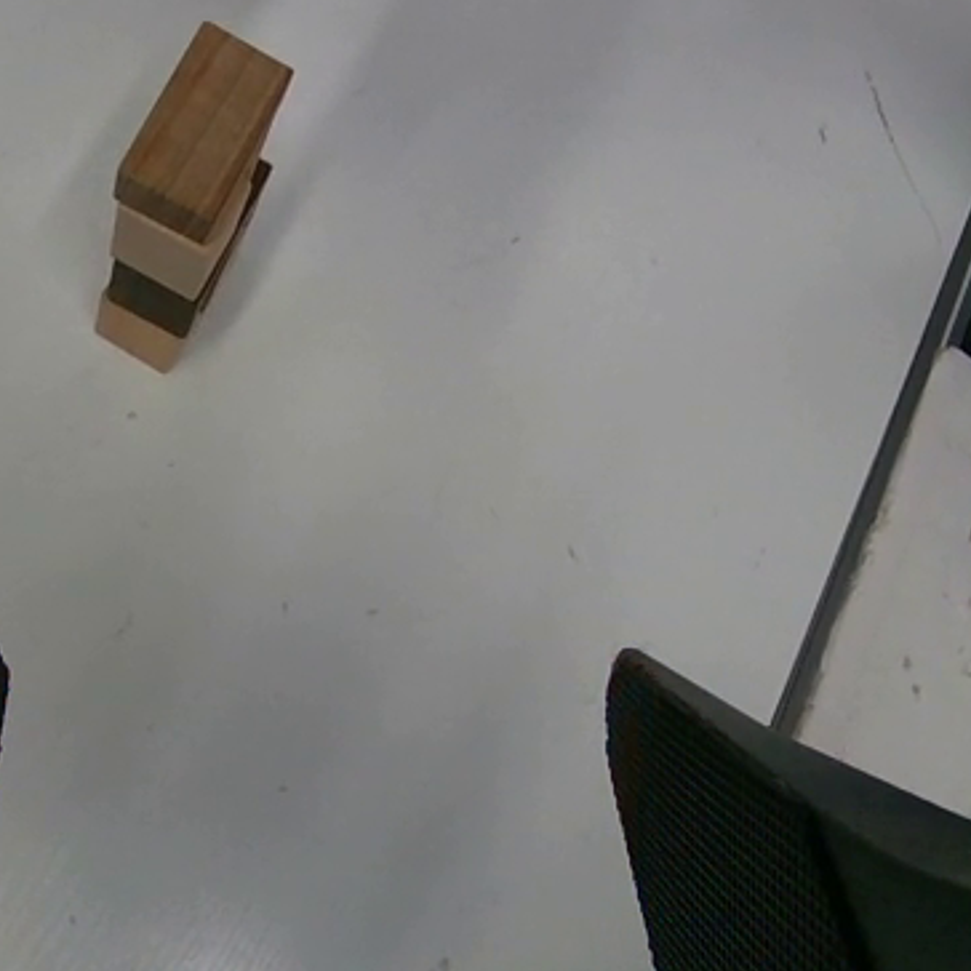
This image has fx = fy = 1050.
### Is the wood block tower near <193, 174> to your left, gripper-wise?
Yes

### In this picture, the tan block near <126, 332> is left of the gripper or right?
Left

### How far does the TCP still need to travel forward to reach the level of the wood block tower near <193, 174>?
Around 18.0 cm

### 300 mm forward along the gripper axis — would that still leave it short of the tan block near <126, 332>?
No

